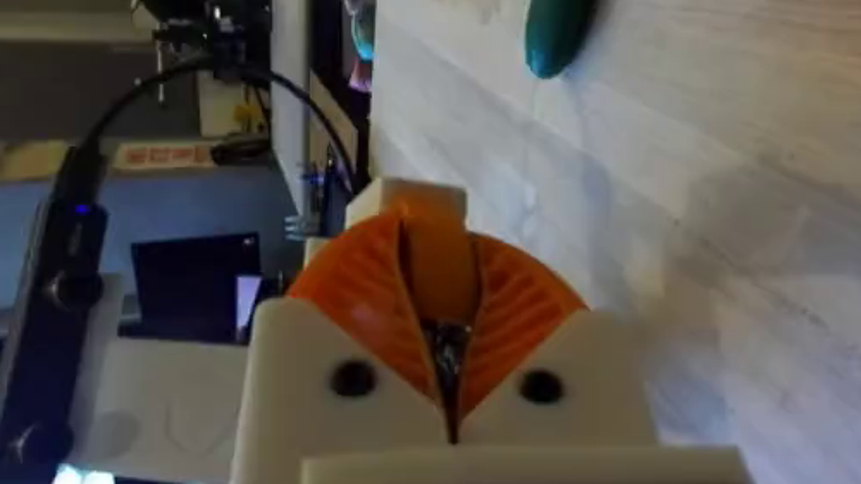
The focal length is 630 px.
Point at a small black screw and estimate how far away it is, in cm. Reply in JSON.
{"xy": [355, 376], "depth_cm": 14.8}
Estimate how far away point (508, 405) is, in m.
0.139
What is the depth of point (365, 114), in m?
1.484
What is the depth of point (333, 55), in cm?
208.1
